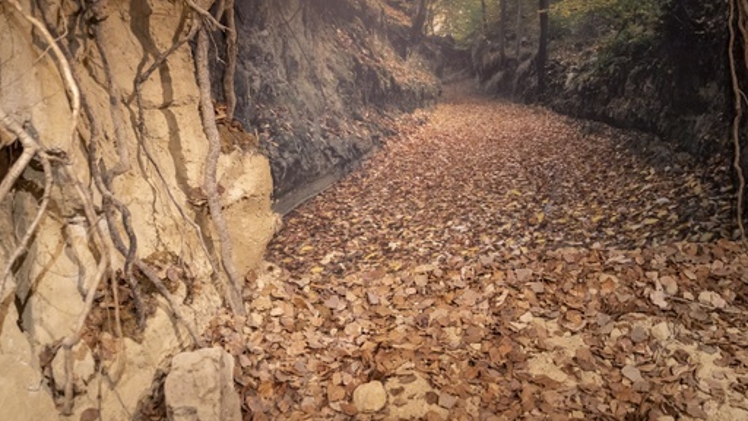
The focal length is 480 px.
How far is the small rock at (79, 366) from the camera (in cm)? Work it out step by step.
Edge pixels: (83, 340), (83, 392)
Real span ≈ 30.3 cm
Span in pixels = 392 − 340 = 52 px
Distance from the camera = focal length × real span / span in pixels = 480 × 30.3 / 52 = 279.7 cm
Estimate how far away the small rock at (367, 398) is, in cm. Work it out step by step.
Edge pixels: (352, 396), (387, 396)
Real span ≈ 23.0 cm
Span in pixels = 387 − 352 = 35 px
Distance from the camera = focal length × real span / span in pixels = 480 × 23.0 / 35 = 315.4 cm
